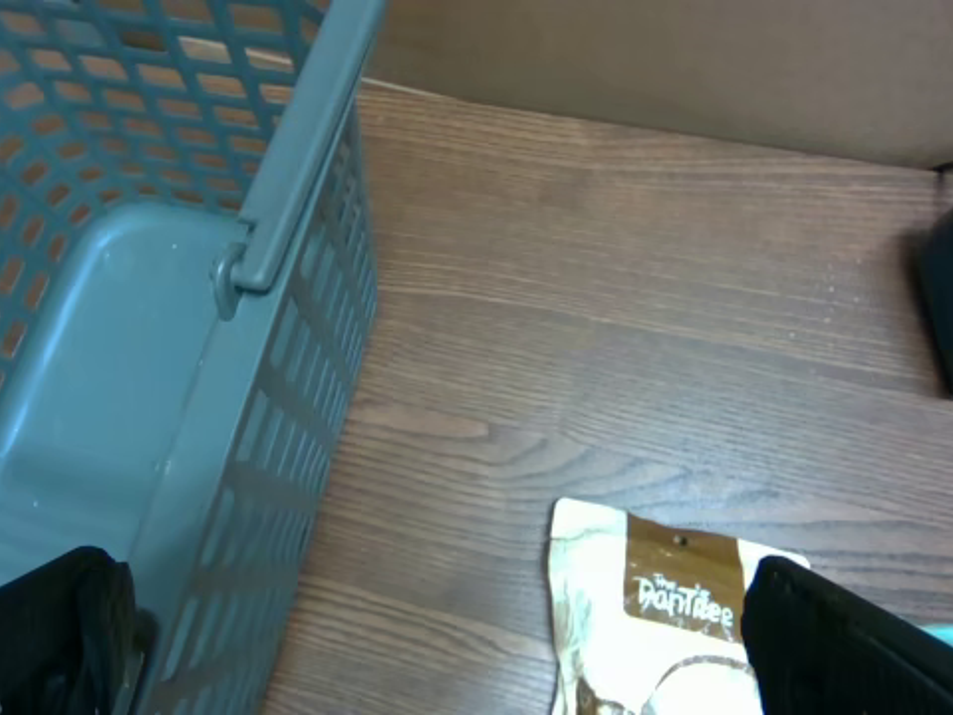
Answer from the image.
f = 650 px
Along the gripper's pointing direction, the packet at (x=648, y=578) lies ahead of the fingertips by 0.205 m.
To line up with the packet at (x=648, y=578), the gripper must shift right.
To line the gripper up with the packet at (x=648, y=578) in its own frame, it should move 0.126 m right and 0.203 m down.
